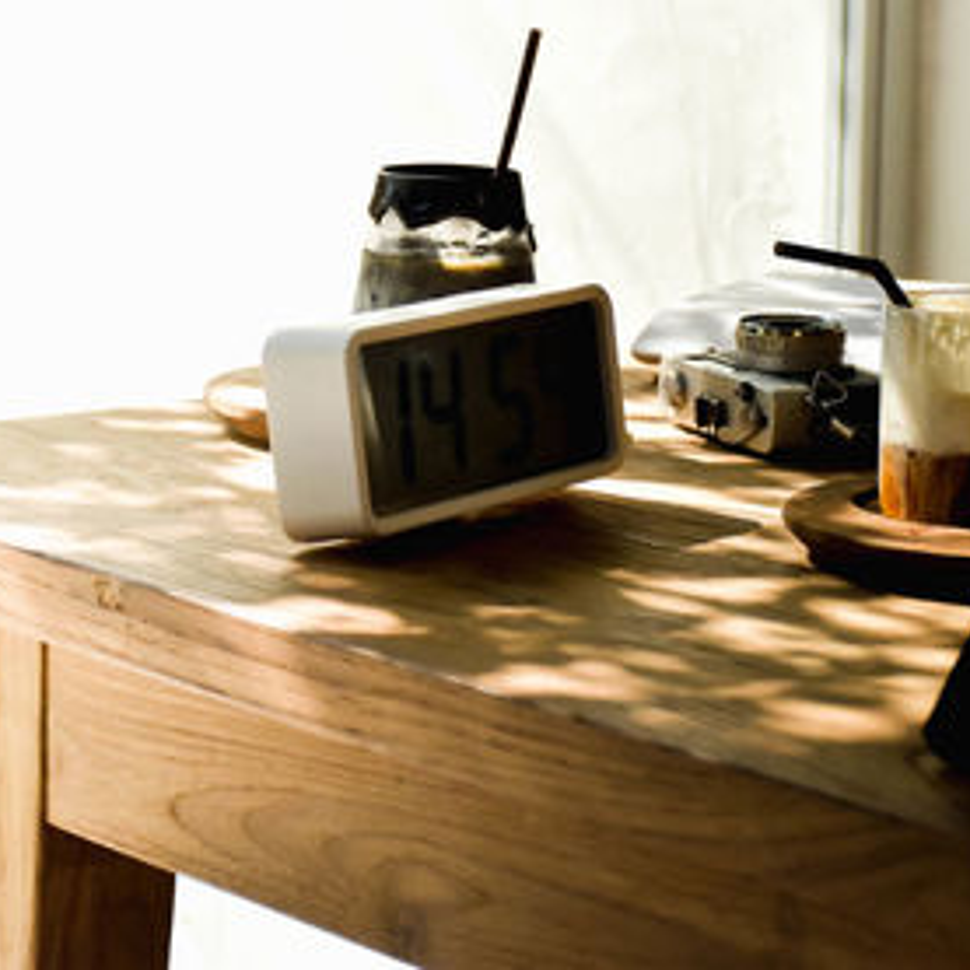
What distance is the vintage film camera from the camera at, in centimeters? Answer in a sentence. Seen from the camera, the vintage film camera lies at a depth of 142 cm.
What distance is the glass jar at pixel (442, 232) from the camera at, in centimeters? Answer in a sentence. Seen from the camera, the glass jar at pixel (442, 232) lies at a depth of 140 cm.
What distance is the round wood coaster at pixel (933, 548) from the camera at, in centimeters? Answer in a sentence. Seen from the camera, the round wood coaster at pixel (933, 548) lies at a depth of 120 cm.
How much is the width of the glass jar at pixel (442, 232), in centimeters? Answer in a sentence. Edge to edge, the glass jar at pixel (442, 232) spans 7 cm.
